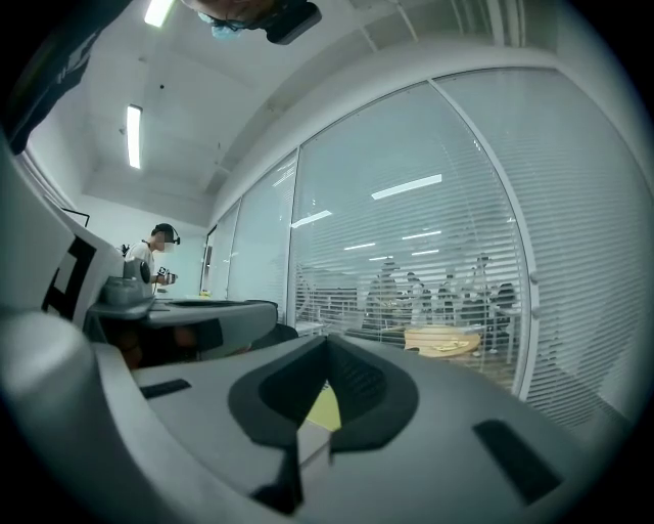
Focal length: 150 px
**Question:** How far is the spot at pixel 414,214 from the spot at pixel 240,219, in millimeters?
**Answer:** 1744 mm

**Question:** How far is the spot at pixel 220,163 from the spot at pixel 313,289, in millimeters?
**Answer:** 3051 mm

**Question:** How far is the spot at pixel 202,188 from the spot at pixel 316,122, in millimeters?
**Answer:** 3282 mm

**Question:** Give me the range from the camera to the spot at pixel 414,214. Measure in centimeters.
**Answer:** 53.5 cm

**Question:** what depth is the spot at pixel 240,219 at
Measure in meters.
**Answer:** 1.619 m

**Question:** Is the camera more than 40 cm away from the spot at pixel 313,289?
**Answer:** yes

